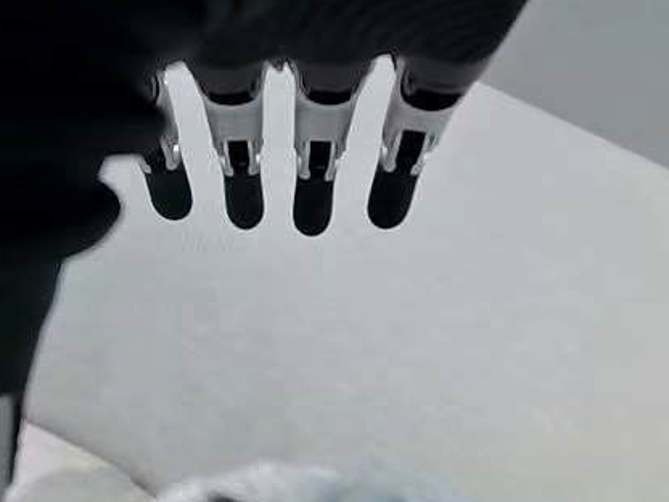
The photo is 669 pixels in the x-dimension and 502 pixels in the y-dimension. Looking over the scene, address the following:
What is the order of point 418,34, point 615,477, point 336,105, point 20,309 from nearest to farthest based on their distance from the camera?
point 20,309
point 418,34
point 336,105
point 615,477

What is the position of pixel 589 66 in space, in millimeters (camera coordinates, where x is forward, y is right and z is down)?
(385, 168, -122)

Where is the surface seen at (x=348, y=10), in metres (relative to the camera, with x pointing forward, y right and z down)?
(0.073, 0.001, -0.032)

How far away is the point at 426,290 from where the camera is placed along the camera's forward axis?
1.118 ft

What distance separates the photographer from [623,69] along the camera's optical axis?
37.9 cm

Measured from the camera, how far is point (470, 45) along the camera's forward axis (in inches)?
3.45

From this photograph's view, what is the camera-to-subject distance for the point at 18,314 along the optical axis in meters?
0.056

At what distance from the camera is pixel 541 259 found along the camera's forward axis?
358mm

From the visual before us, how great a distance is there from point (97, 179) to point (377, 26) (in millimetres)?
45

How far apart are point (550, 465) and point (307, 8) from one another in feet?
1.005

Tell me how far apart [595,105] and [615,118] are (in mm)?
16

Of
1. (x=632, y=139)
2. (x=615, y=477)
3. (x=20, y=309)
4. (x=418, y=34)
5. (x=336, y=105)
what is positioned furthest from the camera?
(x=632, y=139)

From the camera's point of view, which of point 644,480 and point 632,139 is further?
point 632,139

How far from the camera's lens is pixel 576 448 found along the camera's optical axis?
0.309m

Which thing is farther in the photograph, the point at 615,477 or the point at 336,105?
the point at 615,477

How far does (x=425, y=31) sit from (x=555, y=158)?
0.344m

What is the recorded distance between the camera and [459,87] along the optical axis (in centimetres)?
12.7

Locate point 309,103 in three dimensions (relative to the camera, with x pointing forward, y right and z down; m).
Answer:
(0.156, -0.008, -0.043)

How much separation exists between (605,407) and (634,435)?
2.1cm

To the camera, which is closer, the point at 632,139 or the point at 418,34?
the point at 418,34

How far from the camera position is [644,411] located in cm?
32.4

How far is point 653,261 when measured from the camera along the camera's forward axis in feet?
1.206

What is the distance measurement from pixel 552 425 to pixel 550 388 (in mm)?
22
